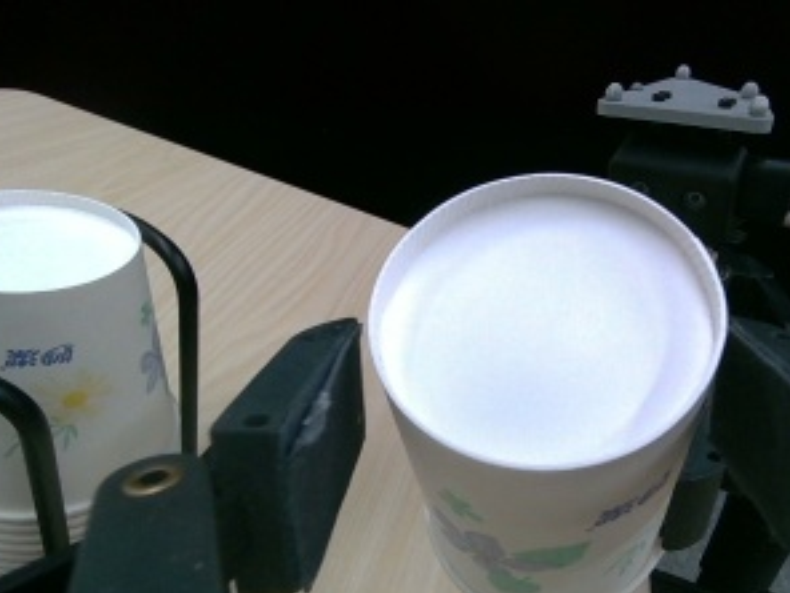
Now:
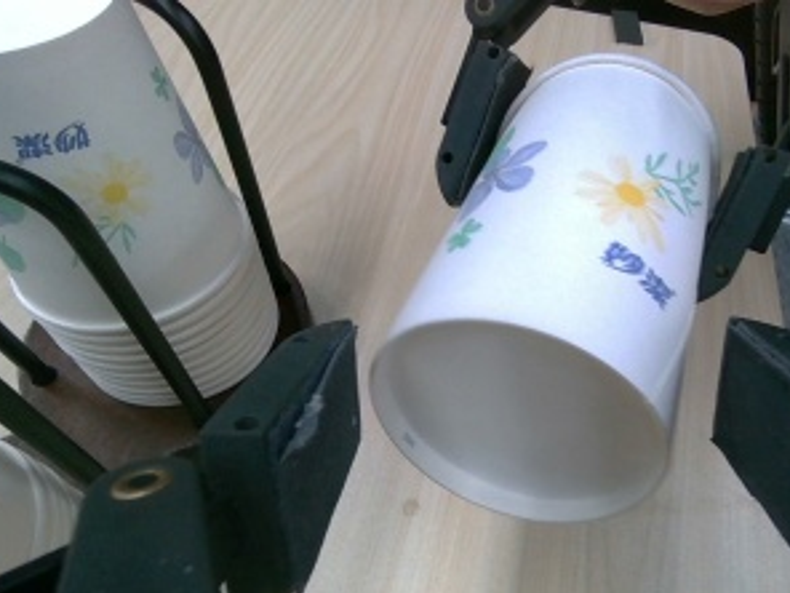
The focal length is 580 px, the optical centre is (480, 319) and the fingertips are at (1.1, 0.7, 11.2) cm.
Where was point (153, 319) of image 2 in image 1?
[64, 511]
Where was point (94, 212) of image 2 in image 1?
[50, 413]
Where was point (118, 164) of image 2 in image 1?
[89, 376]
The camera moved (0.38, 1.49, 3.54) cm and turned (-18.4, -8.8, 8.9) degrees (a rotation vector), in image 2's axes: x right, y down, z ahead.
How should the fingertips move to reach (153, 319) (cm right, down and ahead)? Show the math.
Same point in image 1: (64, 511)
Lens distortion: small
Without the rotation = (64, 511) rotated by (18.4, 8.8, -8.9) degrees = (222, 357)
Shift in x = 222 - 153 = 69 px
Pixels from centre = 222 - 480 = -258 px
Depth = (focal length * move right - pixels from centre * move ahead) / shift = (580 * 0.38 - (-258) * 3.54) / 69 = (220.4 - (-913.32)) / 69 = 1133.72 / 69 = 16.4 cm
Right of the camera = (x - centre x) * depth / focal length = (153 - 480) * 16.4 / 580 = -9.2 cm
Down from the camera = (y - centre y) * depth / focal length = (319 - 319) * 16.4 / 580 = 0.0 cm
Offset = (right, down, depth) - fingertips = (-9.2, 0.0, 16.4) - (1.1, 0.7, 11.2) = (-10.3, -0.7, 5.2) cm
Between the fingers? no
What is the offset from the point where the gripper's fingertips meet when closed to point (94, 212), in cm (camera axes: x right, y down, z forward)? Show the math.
Same point in image 1: (50, 413)
Lens distortion: small
Without the rotation = (50, 413) rotated by (18.4, 8.8, -8.9) degrees = (183, 278)
Shift in x = 183 - 94 = 89 px
Pixels from centre = 183 - 480 = -297 px
Depth = (focal length * move right - pixels from centre * move ahead) / shift = (580 * 0.38 - (-297) * 3.54) / 89 = (220.4 - (-1051.38)) / 89 = 1271.78 / 89 = 14.3 cm
Right of the camera = (x - centre x) * depth / focal length = (94 - 480) * 14.3 / 580 = -9.5 cm
Down from the camera = (y - centre y) * depth / focal length = (212 - 319) * 14.3 / 580 = -2.6 cm
Offset = (right, down, depth) - fingertips = (-9.5, -2.6, 14.3) - (1.1, 0.7, 11.2) = (-10.6, -3.3, 3.1) cm
Between the fingers? no
